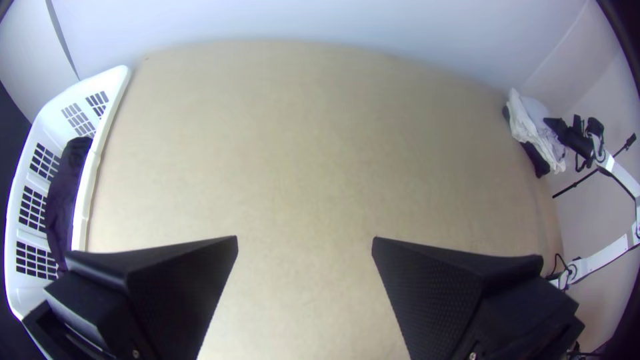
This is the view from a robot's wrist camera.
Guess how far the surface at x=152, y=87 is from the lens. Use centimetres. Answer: 33.0 centimetres, roughly.
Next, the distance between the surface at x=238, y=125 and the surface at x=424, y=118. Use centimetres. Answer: About 35.2 centimetres.
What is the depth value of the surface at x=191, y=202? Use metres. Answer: 0.266 metres from the camera.
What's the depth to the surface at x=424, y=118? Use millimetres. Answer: Looks like 405 millimetres.
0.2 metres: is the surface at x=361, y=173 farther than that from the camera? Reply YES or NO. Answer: YES
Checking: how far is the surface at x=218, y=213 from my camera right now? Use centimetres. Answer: 26.6 centimetres or so.
